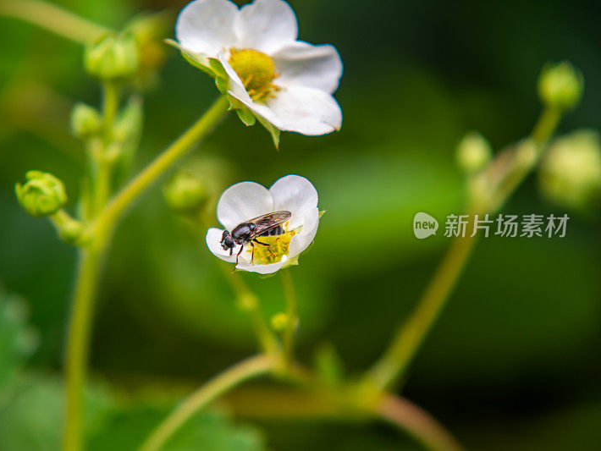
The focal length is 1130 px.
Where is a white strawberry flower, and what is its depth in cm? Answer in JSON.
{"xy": [265, 204], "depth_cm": 12.8}
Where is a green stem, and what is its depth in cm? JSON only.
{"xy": [454, 266], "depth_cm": 17.4}
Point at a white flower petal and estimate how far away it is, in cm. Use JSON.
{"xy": [305, 111], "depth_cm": 13.1}
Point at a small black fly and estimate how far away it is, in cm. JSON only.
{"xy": [254, 231], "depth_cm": 13.1}
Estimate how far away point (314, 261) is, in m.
0.21
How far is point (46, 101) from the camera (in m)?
0.23
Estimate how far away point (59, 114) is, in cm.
22.3
